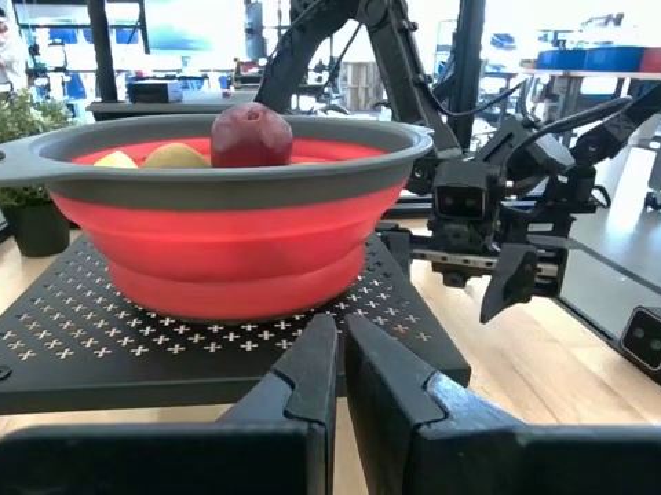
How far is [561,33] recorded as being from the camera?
4501mm

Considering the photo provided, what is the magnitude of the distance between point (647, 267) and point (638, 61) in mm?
1972

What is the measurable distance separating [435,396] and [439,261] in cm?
38.7

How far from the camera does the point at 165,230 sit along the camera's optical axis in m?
0.155

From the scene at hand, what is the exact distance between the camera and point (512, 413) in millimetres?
354

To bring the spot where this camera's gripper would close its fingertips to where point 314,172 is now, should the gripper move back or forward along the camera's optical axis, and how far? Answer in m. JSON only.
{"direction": "forward", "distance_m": 0.039}

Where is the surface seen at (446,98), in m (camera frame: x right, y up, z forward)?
(0.183, 0.237, 0.724)

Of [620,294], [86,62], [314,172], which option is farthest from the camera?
[86,62]

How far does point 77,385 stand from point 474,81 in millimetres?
705

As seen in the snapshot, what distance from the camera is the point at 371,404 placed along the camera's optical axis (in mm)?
81

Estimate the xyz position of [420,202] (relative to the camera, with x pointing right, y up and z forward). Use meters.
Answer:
(0.159, 0.080, 0.811)

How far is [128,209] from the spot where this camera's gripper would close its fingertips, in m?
0.089

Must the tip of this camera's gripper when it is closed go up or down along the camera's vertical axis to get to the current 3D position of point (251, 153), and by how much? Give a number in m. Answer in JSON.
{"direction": "up", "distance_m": 0.068}

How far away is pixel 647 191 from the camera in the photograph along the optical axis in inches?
144.40

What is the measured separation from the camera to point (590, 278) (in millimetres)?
2543

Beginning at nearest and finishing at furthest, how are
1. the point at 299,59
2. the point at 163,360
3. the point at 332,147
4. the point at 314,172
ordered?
the point at 314,172 < the point at 163,360 < the point at 332,147 < the point at 299,59

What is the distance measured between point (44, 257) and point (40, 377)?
50.4cm

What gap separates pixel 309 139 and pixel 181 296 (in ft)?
0.539

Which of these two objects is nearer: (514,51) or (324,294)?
(324,294)

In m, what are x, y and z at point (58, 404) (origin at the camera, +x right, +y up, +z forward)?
(-0.106, -0.062, 0.165)

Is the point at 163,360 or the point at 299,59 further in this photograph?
the point at 299,59

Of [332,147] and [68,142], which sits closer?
[68,142]

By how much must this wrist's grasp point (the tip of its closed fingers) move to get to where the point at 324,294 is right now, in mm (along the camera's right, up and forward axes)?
(-5, -2, 97)

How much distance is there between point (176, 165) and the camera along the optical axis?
0.251 meters

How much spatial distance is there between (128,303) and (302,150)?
15.5cm

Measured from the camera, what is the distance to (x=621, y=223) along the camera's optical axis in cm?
339.8

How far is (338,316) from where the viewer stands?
0.217 meters
